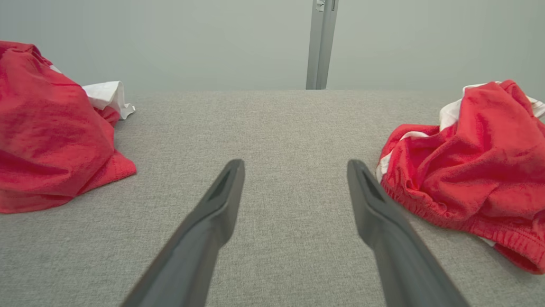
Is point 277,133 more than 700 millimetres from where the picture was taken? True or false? False.
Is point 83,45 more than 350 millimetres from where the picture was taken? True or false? True.
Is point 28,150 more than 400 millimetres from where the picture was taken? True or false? False.
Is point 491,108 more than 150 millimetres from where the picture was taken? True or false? True.
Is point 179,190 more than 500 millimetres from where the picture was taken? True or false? False.
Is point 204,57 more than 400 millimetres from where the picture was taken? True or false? True.
